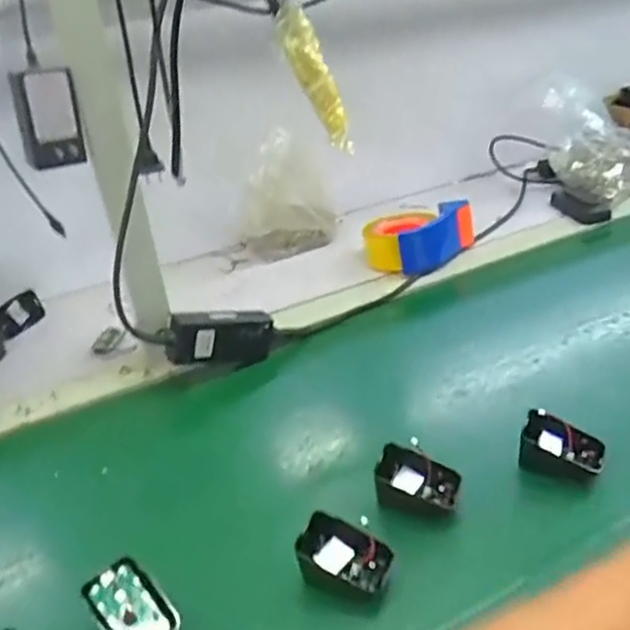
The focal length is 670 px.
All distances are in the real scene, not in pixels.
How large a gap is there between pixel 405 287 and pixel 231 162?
0.38m

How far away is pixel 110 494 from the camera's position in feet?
2.05

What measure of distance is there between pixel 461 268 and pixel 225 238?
1.515 feet

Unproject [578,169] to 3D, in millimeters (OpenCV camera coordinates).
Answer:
(425, -234, 1069)

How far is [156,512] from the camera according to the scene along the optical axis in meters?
0.63

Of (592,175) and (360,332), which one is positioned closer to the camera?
(360,332)

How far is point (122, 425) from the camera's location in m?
0.65

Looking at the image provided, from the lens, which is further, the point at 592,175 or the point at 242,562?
the point at 592,175

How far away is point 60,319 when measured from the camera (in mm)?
871

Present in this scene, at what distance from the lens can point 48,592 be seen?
0.60m

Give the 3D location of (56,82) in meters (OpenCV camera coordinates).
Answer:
(-0.227, -0.204, 0.584)

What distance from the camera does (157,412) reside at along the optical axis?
66.6 centimetres

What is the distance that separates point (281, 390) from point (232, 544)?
0.742 feet

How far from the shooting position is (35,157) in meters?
0.60

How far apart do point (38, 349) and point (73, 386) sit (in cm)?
10.4

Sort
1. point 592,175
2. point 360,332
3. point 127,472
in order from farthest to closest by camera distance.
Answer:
point 592,175 → point 360,332 → point 127,472

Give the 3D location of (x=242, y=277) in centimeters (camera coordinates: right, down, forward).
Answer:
(-10.1, -5.2, 92.9)

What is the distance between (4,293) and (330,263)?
46.6 cm

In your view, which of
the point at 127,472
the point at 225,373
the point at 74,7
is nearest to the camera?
the point at 74,7

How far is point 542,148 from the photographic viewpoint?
3.875 feet

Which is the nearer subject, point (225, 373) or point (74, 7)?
point (74, 7)

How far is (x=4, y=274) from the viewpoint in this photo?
0.94m

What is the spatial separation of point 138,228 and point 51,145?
112 millimetres
